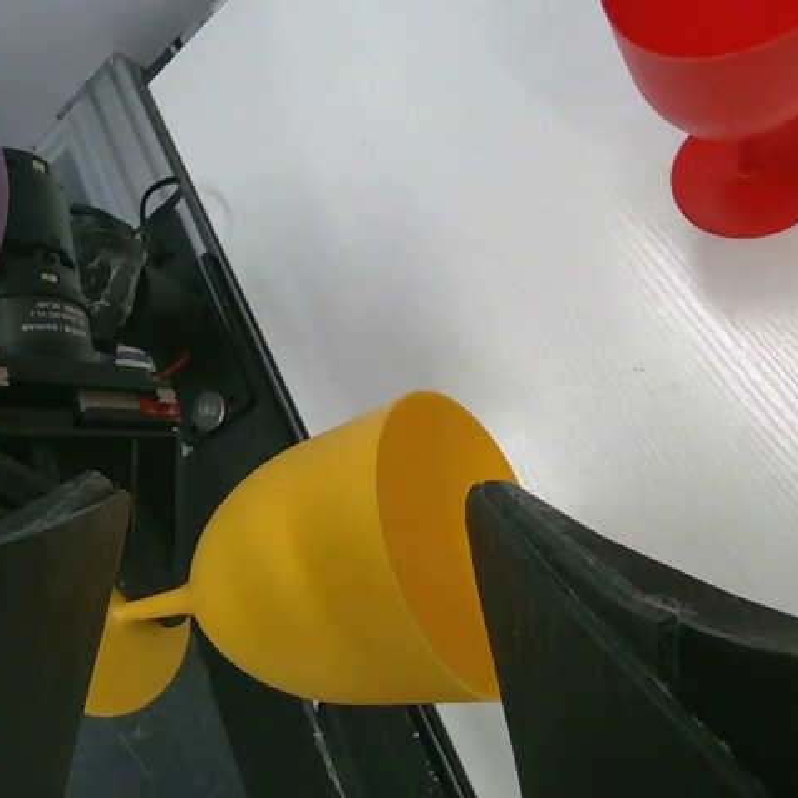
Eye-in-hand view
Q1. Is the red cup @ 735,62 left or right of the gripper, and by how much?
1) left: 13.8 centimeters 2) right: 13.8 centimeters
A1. 2

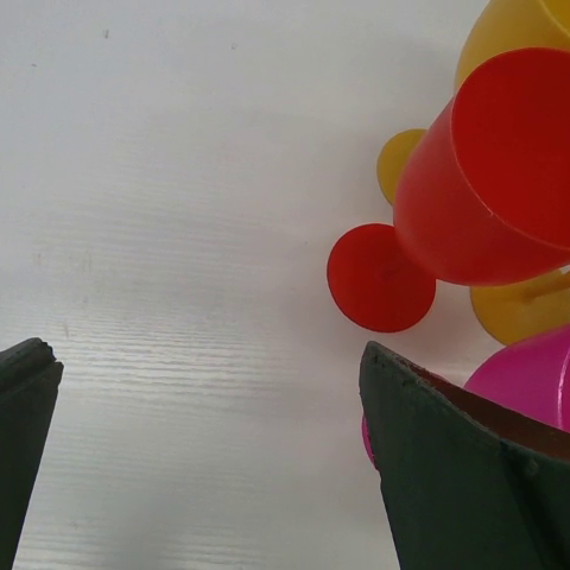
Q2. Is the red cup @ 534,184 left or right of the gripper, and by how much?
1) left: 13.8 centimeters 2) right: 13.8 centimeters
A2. 2

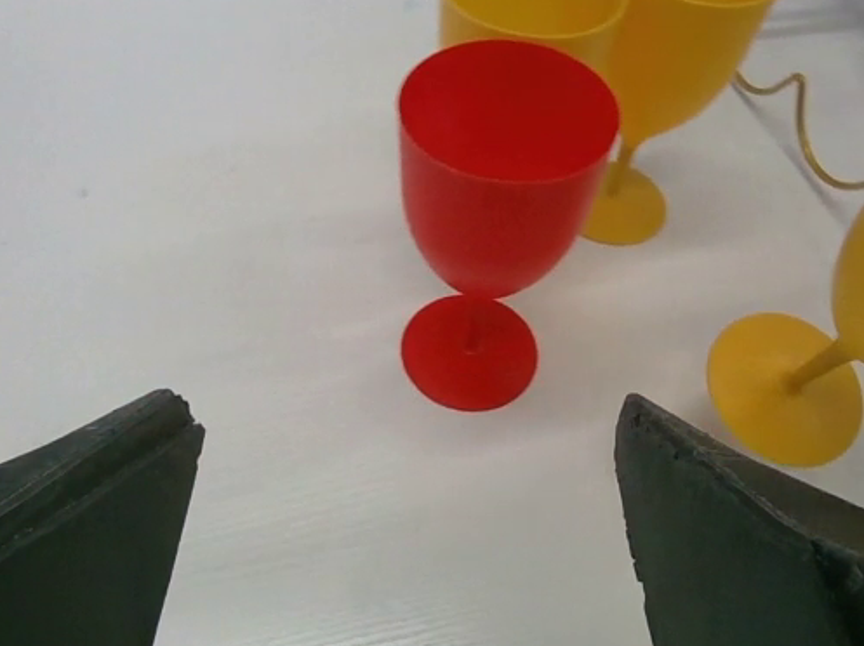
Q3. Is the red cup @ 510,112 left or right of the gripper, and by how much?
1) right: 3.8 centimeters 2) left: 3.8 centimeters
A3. 1

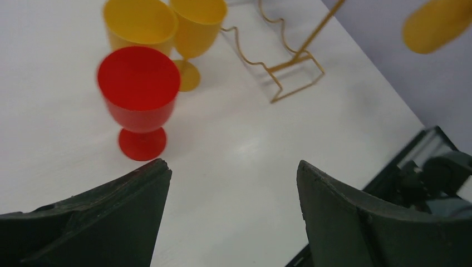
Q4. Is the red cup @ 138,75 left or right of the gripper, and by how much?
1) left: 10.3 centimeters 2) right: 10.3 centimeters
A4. 1

